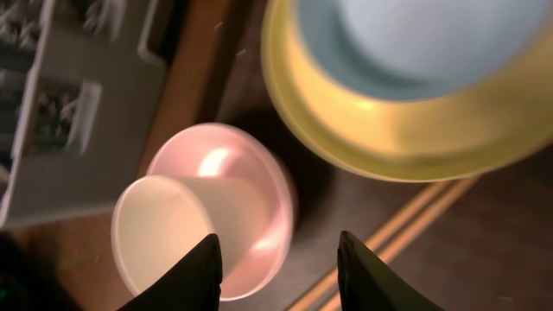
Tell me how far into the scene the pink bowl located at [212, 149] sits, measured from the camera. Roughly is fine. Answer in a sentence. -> The distance between the lens and the pink bowl located at [212, 149] is 216 mm.
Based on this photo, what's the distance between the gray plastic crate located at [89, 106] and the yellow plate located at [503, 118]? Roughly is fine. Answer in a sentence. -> The 3D distance between the gray plastic crate located at [89, 106] and the yellow plate located at [503, 118] comes to 284 mm.
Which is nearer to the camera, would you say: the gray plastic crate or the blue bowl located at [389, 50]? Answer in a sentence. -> Looking at the gray plastic crate and the blue bowl located at [389, 50], what sits nearer the lens is the blue bowl.
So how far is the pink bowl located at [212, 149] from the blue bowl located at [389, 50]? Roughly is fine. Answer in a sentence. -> The blue bowl located at [389, 50] lies at a distance from the pink bowl located at [212, 149] of about 144 mm.
